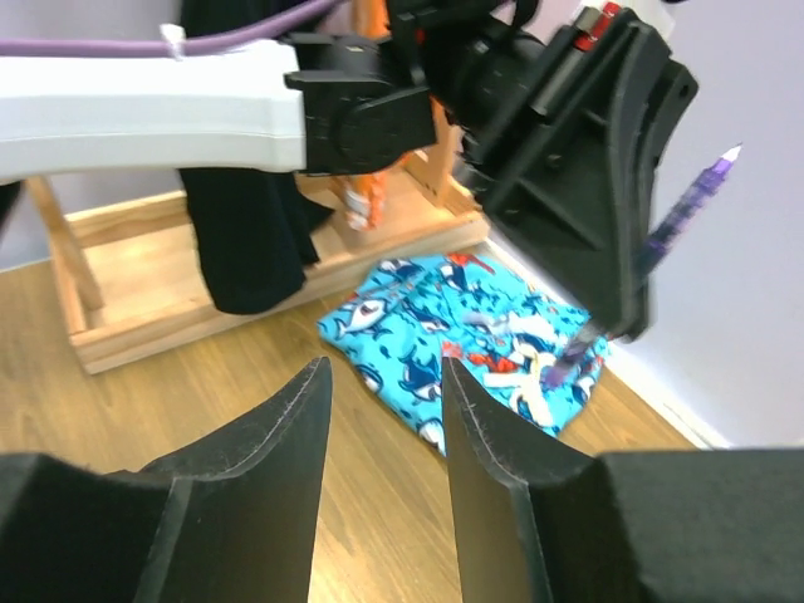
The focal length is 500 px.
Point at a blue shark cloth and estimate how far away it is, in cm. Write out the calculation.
Location: (420, 310)
Opposite edges: (387, 260), (559, 431)
Apparent size = sqrt((559 - 387)^2 + (431 - 260)^2) = 243 px
Real size ≈ 30.6 cm
Distance = focal length * real size / apparent size = 500 * 30.6 / 243 = 63.0 cm
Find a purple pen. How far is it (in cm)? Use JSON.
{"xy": [710, 179], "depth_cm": 18.5}
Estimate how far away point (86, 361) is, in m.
0.519
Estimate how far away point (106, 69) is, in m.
0.235
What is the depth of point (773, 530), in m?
0.031
